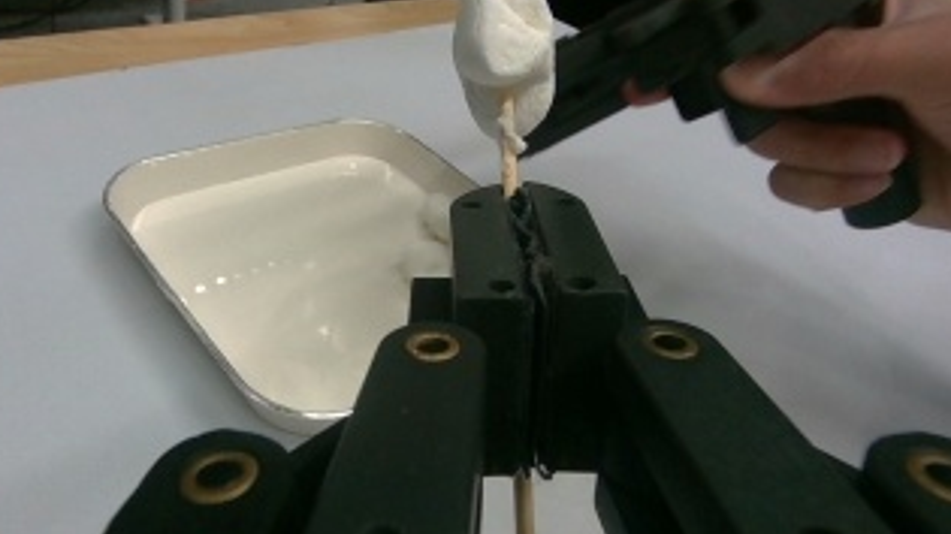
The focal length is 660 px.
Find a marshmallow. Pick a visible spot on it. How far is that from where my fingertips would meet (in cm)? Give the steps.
Where the fingertips would meet: pixel (505, 264), depth ≈ 11.4 cm
Marshmallow: pixel (505, 49), depth ≈ 9.4 cm
Forward = object depth - fingertip depth = 9.4 - 11.4 = -2.0 cm
Right of the fingertips ≈ -0.2 cm
Down from the fingertips ≈ -3.2 cm
Straight-line distance = √(forward² + right² + down²) = √((-2.0)² + (-0.2)² + (-3.2)²) = 3.8 cm
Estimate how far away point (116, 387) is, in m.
0.207
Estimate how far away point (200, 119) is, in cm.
34.4
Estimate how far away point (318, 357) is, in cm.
23.3
